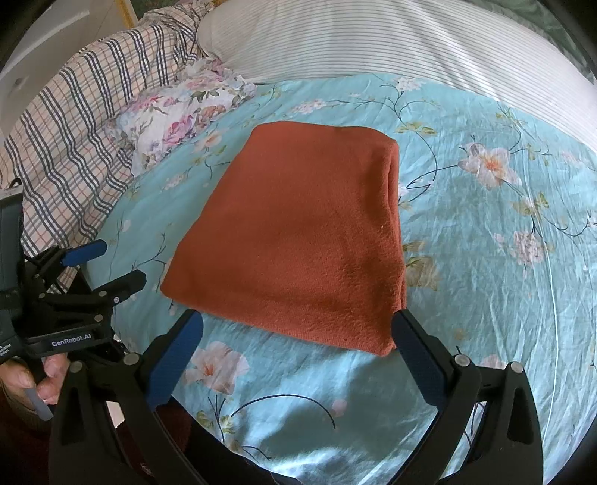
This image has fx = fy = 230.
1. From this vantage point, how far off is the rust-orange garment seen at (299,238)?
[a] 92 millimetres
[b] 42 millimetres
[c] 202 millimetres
c
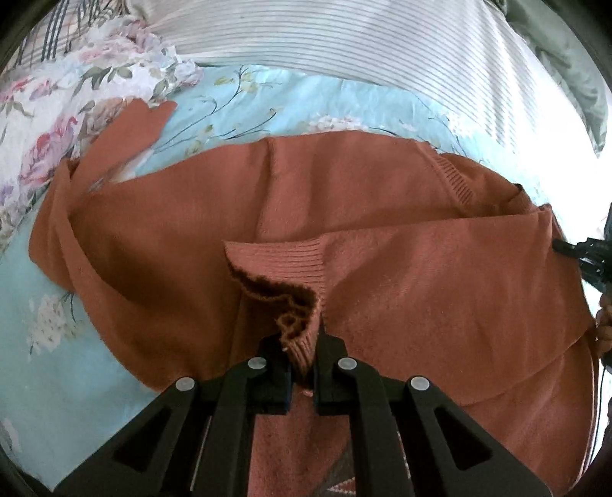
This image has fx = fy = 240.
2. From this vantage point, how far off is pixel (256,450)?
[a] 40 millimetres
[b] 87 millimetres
b
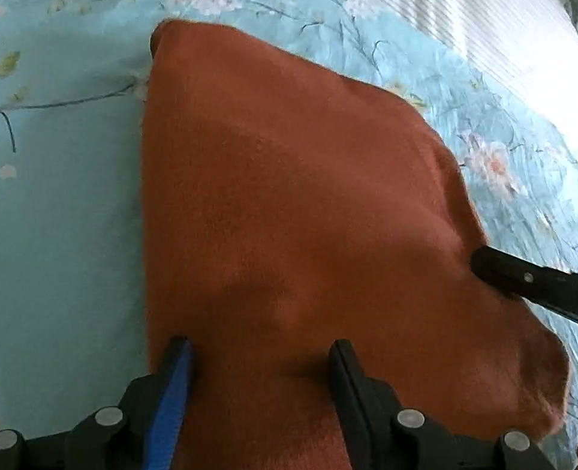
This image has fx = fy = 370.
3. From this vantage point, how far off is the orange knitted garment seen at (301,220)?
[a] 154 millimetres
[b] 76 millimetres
a
